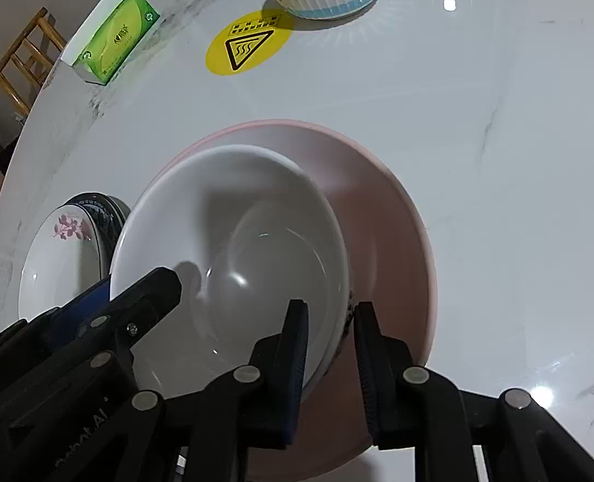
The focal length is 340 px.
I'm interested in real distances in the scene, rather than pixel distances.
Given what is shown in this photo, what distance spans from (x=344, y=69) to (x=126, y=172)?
0.23m

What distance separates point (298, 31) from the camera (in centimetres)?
26.8

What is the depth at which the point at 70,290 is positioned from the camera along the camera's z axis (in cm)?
27.4

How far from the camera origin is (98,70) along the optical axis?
14.05 inches

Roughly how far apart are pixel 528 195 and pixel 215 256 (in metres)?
0.19

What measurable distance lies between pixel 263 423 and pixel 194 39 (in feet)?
1.30

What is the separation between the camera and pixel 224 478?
0.05 m

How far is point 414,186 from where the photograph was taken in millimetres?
193

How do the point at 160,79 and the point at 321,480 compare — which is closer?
the point at 321,480

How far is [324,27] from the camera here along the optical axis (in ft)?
0.85

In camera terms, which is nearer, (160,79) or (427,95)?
(427,95)

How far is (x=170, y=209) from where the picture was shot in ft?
0.51

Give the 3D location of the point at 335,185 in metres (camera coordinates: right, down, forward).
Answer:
(0.016, -0.023, 0.136)

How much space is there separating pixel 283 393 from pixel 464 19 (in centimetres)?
29.6

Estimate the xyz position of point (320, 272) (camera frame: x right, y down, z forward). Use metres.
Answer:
(0.011, 0.015, 0.158)

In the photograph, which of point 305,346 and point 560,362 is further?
point 560,362

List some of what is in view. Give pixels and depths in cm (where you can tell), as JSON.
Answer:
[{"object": "yellow sticker", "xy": [247, 47], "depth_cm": 28.6}, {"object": "white bowl", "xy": [228, 256], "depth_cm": 17.8}, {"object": "marble table", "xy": [523, 115], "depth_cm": 17.6}, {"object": "pink bowl", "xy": [387, 236]}]

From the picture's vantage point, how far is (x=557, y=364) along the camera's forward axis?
13.5cm
